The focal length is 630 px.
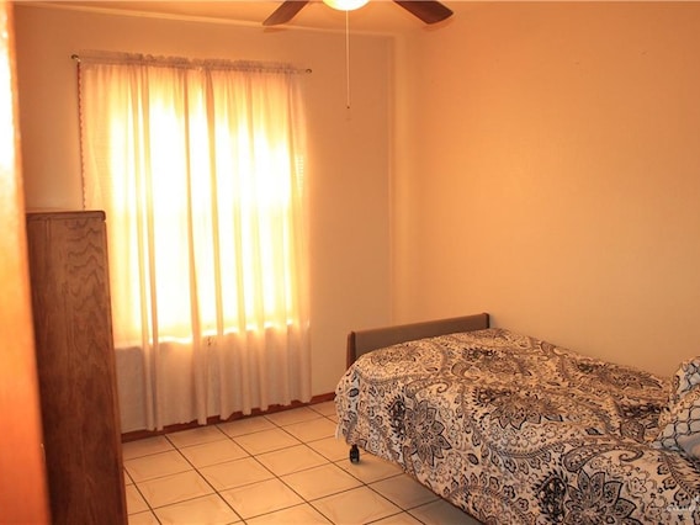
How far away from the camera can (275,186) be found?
4.25 metres

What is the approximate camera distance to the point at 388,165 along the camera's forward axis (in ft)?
15.6

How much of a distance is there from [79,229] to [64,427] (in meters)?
0.55

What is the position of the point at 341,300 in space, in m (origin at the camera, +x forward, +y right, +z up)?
(4.66, -0.06, -0.28)

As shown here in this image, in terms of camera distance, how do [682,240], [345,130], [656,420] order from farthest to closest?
[345,130] > [682,240] > [656,420]

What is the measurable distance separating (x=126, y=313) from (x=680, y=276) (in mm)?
3083

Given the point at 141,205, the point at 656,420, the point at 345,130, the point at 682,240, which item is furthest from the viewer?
the point at 345,130

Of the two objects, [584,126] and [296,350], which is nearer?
[584,126]

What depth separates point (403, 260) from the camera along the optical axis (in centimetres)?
479

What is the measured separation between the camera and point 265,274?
4282 millimetres

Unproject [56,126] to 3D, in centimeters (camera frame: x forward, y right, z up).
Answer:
(363, -172, 79)

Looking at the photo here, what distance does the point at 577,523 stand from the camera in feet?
6.99

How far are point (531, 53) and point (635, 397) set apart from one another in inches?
79.1

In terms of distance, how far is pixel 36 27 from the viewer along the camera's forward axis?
353 centimetres

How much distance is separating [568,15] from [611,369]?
187 cm

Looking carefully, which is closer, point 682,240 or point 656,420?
point 656,420

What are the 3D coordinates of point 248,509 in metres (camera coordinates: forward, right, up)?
(3.06, -0.50, -1.21)

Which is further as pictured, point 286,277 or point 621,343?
point 286,277

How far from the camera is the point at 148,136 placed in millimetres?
3790

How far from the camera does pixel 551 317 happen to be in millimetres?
3606

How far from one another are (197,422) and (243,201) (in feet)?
4.95

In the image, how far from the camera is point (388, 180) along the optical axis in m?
4.75

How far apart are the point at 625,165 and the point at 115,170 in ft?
9.38
